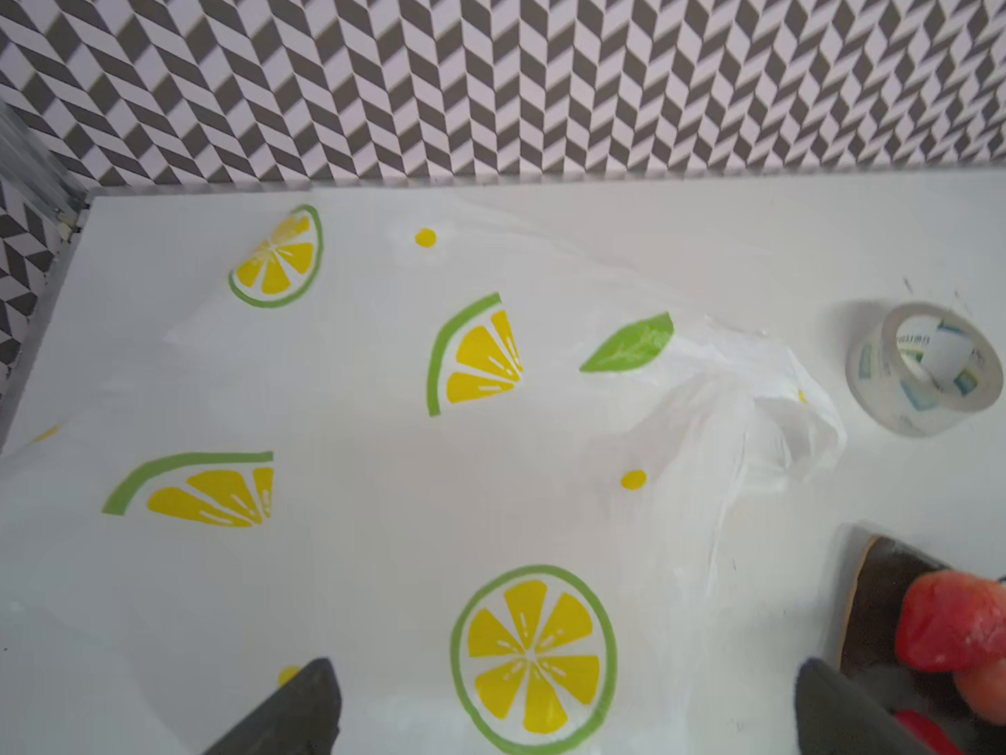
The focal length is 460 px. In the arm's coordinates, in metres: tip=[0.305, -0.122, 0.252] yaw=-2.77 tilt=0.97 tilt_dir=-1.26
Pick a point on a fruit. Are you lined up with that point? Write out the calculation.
Fruit: pixel (957, 629)
Where the gripper would land if lowered vertically: (510, 677)
Gap right in the image ≈ 0.292 m
Gap up in the image ≈ 0.024 m
Image right, in the arm's axes = (cos(yaw), sin(yaw)) = (cos(-2.77), sin(-2.77)) = (-0.932, -0.363)
Image up, in the arm's axes = (-sin(yaw), cos(yaw)) = (0.363, -0.932)
Move = gap right × image right + gap up × image up = 0.292 × (-0.932, -0.363) + 0.024 × (0.363, -0.932) = (-0.263, -0.128) m
Goal = tip + move = (0.305, -0.122) + (-0.263, -0.128) = (0.042, -0.250) m
Length of the move = √((-0.263)² + (-0.128)²) = 0.292 m
Lined up (within 0.02 m)? 0.292 ≥ 0.02, so no
